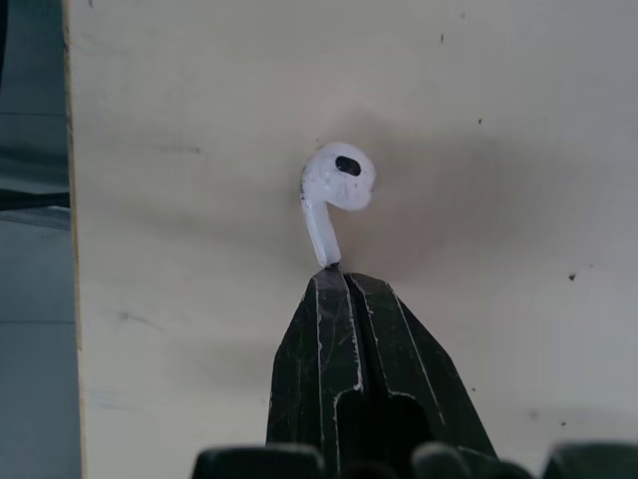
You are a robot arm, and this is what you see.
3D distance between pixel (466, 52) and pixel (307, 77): 4 cm
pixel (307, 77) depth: 9 cm
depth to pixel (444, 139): 9 cm
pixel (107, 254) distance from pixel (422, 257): 8 cm
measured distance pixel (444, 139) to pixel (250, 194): 5 cm
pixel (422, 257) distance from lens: 10 cm
